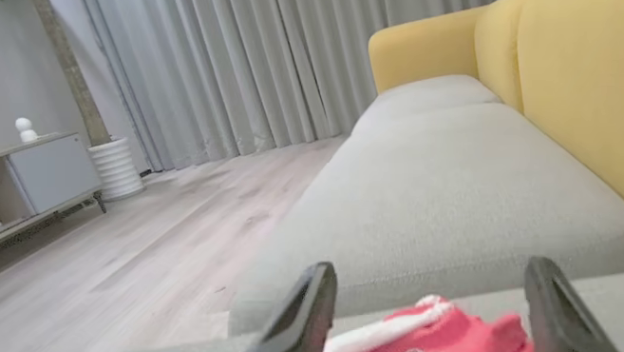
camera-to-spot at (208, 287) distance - 1.57 meters
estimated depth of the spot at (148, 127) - 4.12 meters
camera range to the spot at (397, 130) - 1.27 meters
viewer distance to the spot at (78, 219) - 3.17 meters
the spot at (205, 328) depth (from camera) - 1.31 meters
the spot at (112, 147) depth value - 3.38 meters
